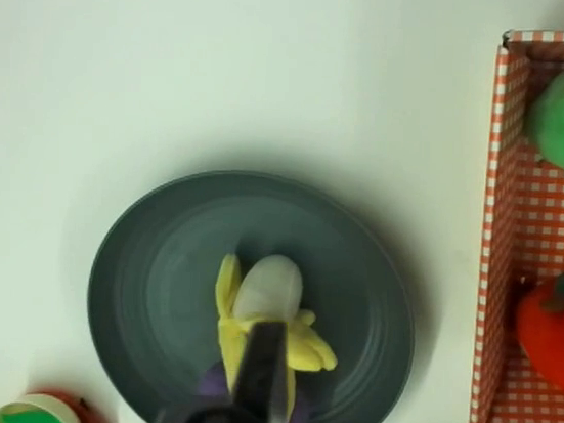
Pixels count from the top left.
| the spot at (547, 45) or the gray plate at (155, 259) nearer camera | the spot at (547, 45) |
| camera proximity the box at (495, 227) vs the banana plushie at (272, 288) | the box |
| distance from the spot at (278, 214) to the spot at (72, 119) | 172 millimetres |
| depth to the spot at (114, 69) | 564 millimetres |
